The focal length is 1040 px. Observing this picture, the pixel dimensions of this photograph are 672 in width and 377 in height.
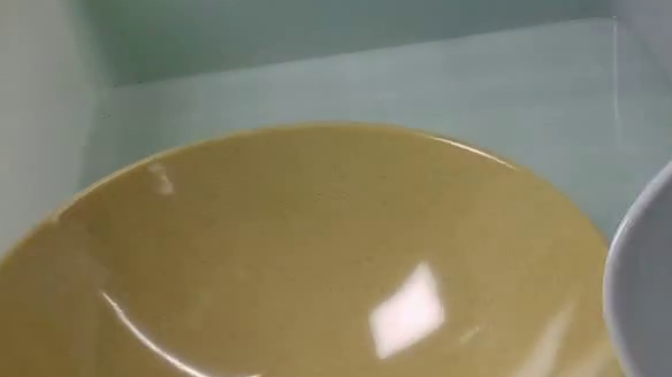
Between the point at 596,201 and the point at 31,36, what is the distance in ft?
1.007

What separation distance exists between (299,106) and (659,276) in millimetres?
327

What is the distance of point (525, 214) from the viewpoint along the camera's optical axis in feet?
1.283

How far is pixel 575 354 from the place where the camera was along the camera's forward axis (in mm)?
343

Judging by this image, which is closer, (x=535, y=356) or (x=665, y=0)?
(x=535, y=356)

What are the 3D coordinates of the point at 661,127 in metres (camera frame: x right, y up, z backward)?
(0.180, 0.034, -0.567)

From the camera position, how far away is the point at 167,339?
42.0 cm

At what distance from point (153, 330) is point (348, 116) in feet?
0.757

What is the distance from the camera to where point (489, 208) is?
1.322ft

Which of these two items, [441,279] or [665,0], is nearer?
[441,279]

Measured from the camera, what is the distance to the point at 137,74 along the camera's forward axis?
26.27 inches

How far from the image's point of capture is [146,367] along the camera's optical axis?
1.342ft

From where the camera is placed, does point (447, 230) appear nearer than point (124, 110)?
Yes

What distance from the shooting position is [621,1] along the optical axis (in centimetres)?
65.0

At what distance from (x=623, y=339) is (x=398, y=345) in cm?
11.3

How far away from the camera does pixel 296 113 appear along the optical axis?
62.2cm

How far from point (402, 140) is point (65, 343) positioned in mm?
154

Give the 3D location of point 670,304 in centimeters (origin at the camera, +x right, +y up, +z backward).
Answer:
(11.1, -3.8, -34.1)

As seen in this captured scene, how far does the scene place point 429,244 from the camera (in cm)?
41.9

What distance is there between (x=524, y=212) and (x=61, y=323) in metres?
0.178

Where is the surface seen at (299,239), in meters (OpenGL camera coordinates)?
(-0.015, -0.022, -0.439)
